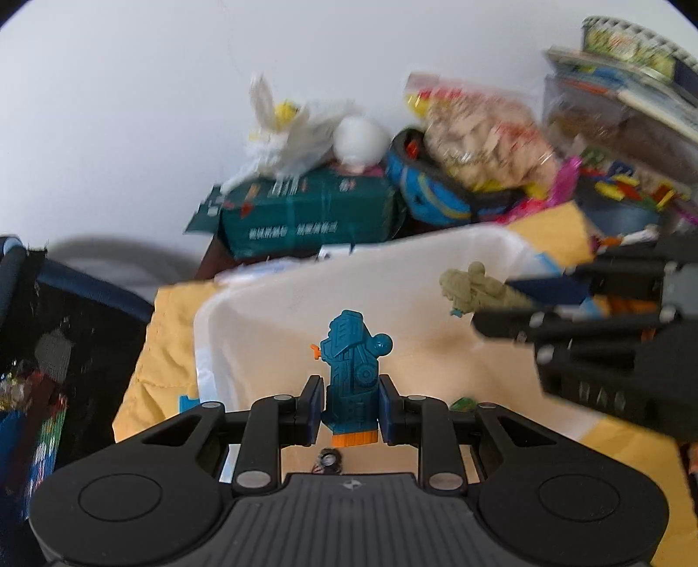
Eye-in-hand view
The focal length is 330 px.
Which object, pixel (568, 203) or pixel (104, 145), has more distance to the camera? Pixel (104, 145).
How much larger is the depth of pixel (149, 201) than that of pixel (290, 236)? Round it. Around 12 cm.
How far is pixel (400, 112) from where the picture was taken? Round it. Around 50 cm.
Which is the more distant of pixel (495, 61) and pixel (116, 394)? Pixel (116, 394).
